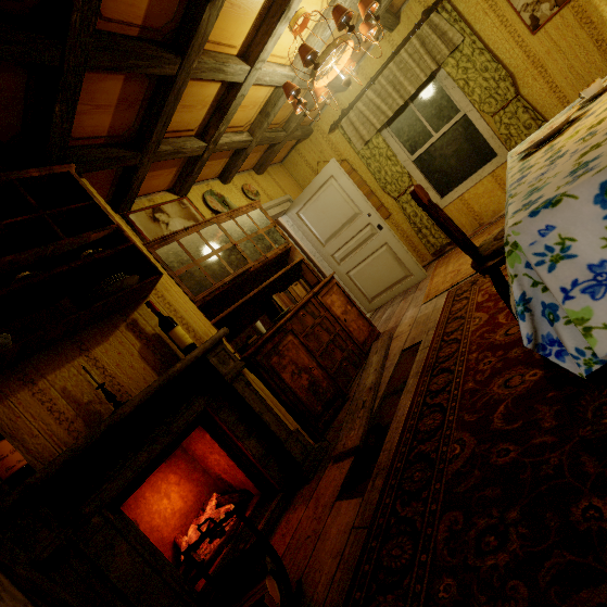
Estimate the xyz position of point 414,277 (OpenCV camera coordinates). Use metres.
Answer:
(1.57, -0.36, 5.03)

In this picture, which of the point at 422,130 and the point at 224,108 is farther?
the point at 422,130

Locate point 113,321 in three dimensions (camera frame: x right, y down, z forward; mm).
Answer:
(-1275, 129, 2287)

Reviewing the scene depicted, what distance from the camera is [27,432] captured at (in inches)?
67.5

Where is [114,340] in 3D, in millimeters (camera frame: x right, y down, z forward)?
(-1238, 247, 2228)

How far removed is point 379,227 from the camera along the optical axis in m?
4.93

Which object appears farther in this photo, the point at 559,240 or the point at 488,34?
the point at 488,34

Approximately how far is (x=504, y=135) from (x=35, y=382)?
543 cm

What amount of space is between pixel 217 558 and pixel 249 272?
240cm

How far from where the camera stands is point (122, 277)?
2.18 meters

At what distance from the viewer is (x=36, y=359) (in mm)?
1899

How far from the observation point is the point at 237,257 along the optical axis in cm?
345

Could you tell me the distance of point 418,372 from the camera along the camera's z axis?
2675mm

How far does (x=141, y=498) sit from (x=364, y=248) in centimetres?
411

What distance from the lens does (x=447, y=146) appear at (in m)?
5.01

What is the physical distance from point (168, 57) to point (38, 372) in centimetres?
215

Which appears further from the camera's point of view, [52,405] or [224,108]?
[224,108]

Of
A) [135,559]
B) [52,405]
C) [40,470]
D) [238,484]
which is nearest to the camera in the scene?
[40,470]

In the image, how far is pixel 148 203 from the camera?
3.75 meters

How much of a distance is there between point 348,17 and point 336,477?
3418 mm

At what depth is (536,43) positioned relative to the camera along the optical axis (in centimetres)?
415

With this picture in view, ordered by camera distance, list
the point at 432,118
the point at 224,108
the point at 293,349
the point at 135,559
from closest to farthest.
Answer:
the point at 135,559
the point at 293,349
the point at 224,108
the point at 432,118

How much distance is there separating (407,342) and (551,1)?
13.2ft
